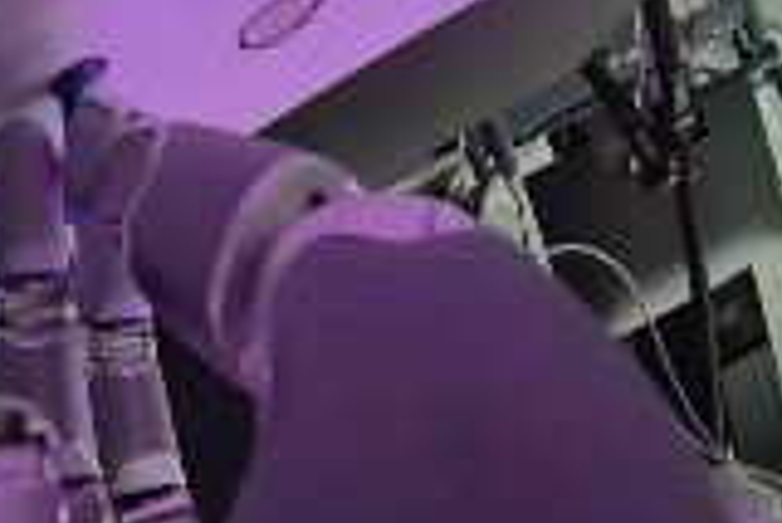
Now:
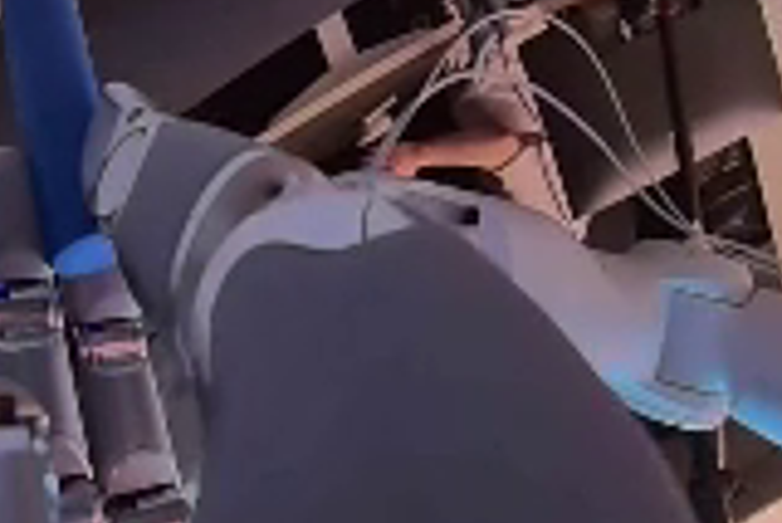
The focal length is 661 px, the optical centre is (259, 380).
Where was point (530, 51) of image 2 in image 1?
[535, 183]
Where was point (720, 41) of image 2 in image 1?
[725, 167]
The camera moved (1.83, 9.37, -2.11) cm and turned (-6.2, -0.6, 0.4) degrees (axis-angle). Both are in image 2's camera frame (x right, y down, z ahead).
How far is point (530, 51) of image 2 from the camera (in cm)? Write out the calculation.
Match in image 1: (535, 183)
Lens distortion: too large to triangulate
Depth by eye ≈ 142.5 cm
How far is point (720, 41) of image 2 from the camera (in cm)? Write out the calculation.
Match in image 1: (725, 167)
Lens distortion: too large to triangulate
Depth by eye ≈ 118.9 cm
